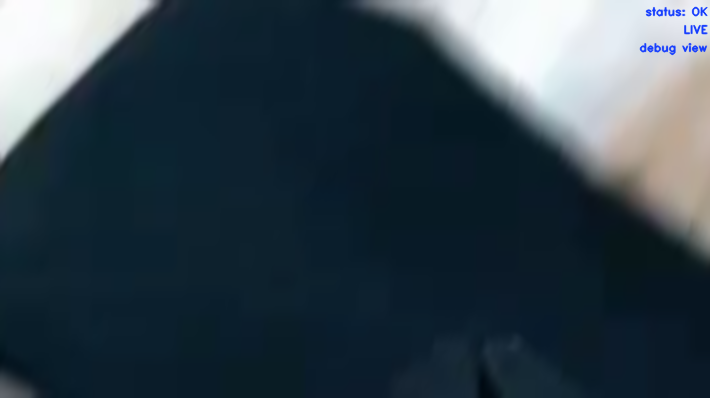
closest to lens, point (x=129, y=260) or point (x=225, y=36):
point (x=129, y=260)
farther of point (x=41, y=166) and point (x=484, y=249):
point (x=484, y=249)
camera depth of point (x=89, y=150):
18.0 cm
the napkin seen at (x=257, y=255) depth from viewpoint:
18.4 cm
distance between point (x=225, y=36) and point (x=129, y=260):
6.3 cm
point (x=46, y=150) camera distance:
17.6 cm
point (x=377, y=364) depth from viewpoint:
18.4 cm
